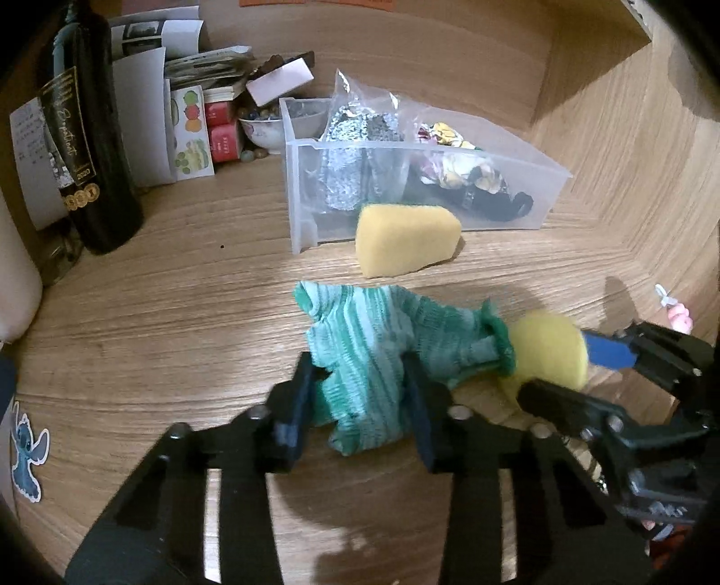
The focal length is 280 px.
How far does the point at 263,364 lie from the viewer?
0.410 feet

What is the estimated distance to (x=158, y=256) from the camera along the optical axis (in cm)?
16.6

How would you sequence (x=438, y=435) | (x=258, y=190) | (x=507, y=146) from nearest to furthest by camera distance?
(x=438, y=435) → (x=258, y=190) → (x=507, y=146)

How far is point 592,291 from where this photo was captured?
7.40 inches

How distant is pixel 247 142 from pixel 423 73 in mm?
273

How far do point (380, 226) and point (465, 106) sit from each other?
0.381 metres

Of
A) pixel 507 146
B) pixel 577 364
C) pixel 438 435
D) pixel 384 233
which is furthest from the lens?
pixel 507 146

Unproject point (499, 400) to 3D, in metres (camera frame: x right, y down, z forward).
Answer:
(0.072, 0.056, 0.121)

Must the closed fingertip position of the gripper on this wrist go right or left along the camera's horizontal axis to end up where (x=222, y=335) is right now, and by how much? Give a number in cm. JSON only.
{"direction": "left", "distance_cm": 7.2}

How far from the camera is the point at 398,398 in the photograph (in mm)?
100

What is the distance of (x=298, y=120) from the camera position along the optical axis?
239mm

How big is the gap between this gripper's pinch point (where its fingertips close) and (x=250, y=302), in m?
0.070

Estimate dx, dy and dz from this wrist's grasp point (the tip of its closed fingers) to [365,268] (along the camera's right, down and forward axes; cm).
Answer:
(0.4, -4.8, 3.6)

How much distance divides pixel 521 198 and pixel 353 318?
188 mm

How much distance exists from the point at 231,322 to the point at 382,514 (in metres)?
0.120

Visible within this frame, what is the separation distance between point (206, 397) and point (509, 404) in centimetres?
15.0

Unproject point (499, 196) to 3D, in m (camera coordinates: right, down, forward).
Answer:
(0.112, -0.075, 0.193)

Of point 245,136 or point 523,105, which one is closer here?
point 245,136

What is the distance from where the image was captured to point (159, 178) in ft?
0.740

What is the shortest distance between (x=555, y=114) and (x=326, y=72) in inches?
15.79

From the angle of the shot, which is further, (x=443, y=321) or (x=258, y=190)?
(x=258, y=190)

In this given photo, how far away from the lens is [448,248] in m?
0.173

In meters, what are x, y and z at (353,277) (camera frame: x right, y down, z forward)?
(-0.003, -0.008, 0.169)

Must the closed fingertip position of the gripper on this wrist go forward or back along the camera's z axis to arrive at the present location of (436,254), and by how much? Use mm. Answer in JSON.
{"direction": "forward", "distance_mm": 42}

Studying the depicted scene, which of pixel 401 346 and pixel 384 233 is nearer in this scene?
pixel 401 346

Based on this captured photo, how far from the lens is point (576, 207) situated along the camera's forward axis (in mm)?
317

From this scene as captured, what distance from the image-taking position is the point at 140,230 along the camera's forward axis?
185mm
